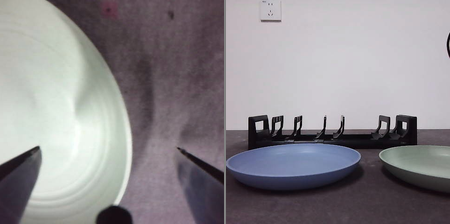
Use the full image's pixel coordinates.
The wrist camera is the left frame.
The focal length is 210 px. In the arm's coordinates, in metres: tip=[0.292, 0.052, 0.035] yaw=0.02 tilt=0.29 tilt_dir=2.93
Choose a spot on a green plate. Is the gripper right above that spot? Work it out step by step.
Green plate: pixel (15, 93)
Going straight down, the gripper lands at: (121, 135)
Offset right in the picture ≈ -0.087 m
Offset up in the picture ≈ 0.027 m
Picture right, in the arm's axes = (cos(yaw), sin(yaw)) = (cos(0.02), sin(0.02)) = (1.000, 0.020)
Picture up, in the arm's axes = (-sin(yaw), cos(yaw)) = (-0.020, 1.000)
Move = offset right × picture right + offset up × picture up = -0.087 × (1.000, 0.020) + 0.027 × (-0.020, 1.000) = (-0.088, 0.025) m
Target = tip + move = (0.292, 0.052) + (-0.088, 0.025) = (0.204, 0.077) m
Distance to move = √((-0.088)² + 0.025²) = 0.091 m
Lined up (within 0.02 m)? 0.091 ≥ 0.02, so no
